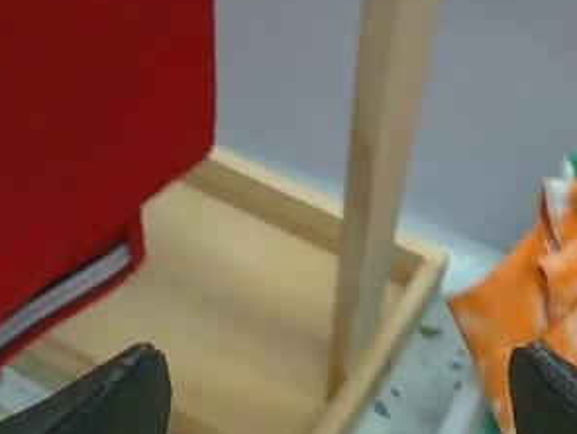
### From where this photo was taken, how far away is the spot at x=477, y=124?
62 cm

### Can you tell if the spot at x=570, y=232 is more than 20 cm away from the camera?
yes

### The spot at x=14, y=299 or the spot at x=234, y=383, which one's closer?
the spot at x=14, y=299

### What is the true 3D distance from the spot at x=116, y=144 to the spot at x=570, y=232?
30 cm

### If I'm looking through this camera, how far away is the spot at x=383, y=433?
56 cm

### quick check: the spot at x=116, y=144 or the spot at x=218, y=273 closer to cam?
the spot at x=116, y=144

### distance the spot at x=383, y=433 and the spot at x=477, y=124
26 cm

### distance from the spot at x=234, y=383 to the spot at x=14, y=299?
29 cm

